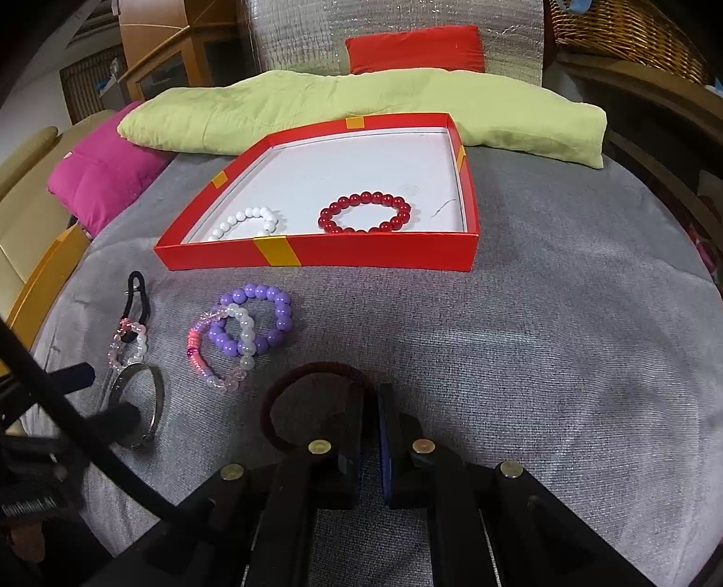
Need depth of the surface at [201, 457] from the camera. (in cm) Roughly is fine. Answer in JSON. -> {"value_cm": 11}
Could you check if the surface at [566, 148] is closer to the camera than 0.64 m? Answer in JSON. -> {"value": true}
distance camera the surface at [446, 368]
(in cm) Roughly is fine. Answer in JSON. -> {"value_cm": 13}
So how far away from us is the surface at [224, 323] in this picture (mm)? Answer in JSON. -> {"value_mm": 158}
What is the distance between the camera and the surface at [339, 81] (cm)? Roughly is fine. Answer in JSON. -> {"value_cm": 37}
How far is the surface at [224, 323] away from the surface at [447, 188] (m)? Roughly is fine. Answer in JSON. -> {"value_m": 0.20}
